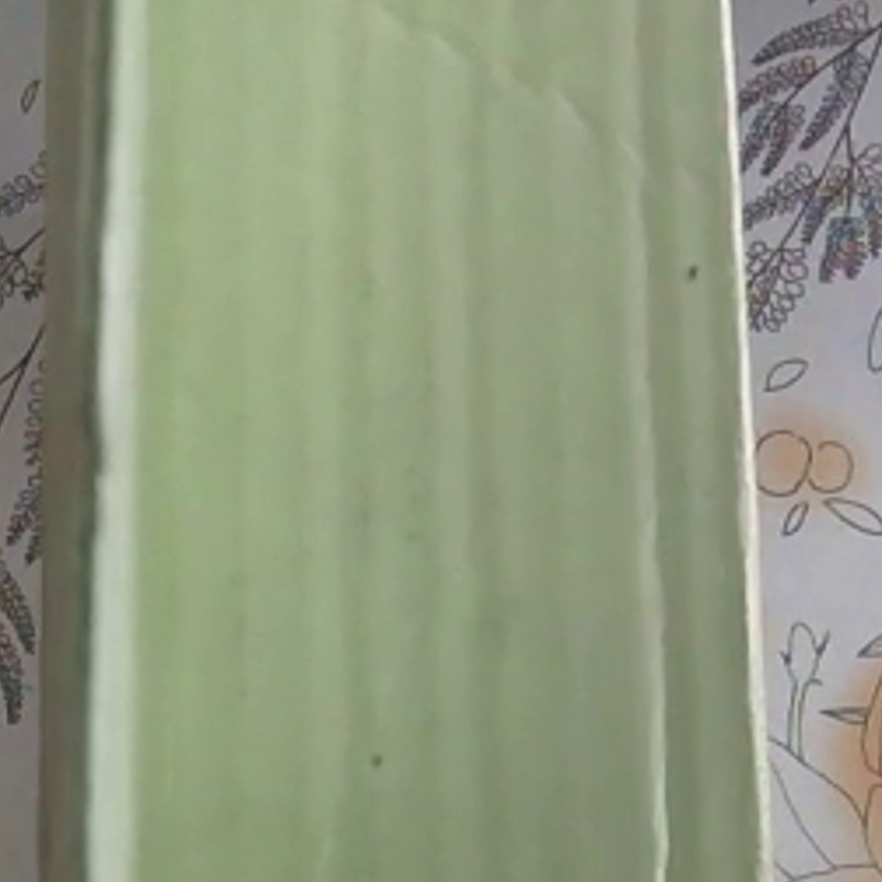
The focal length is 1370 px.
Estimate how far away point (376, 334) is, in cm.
7.5
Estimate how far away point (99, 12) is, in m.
0.075
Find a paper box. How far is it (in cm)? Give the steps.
Pixel: (414, 684)
Endpoints: (50, 644), (747, 644)
Apparent size = 747 - 50 = 697 px
Physical size ≈ 3.7 cm
Depth = focal length × physical size / apparent size = 1370 × 3.7 / 697 = 7.3 cm
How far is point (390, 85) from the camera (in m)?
0.077
